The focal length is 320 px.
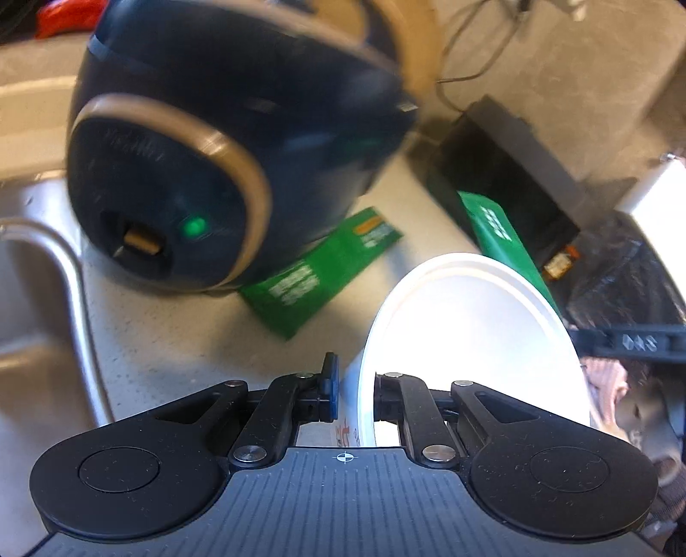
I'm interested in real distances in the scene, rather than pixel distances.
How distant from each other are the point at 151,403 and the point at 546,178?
0.58m

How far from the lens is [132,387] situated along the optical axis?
157mm

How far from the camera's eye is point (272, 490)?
49 mm

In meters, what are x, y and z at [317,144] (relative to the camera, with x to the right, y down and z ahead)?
(-0.013, -0.063, 0.138)

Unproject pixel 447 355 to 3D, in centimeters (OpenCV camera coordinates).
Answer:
(6.2, 4.4, 18.4)

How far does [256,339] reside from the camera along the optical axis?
0.741ft

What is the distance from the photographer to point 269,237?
167mm

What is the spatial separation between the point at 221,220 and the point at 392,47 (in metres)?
0.15

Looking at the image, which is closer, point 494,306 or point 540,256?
point 494,306

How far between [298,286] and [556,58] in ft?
2.96

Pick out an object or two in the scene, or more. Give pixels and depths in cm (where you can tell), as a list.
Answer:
- steel sink (39, 300)
- white paper bowl (476, 339): 18.2 cm

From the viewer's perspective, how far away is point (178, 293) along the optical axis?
0.21m

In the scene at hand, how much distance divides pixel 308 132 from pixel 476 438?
13.2cm

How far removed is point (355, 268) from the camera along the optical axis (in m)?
0.32

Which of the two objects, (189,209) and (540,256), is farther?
(540,256)

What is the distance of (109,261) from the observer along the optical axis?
7.64 inches

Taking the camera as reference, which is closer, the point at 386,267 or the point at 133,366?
the point at 133,366

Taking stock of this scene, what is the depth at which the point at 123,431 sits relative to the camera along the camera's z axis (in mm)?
58
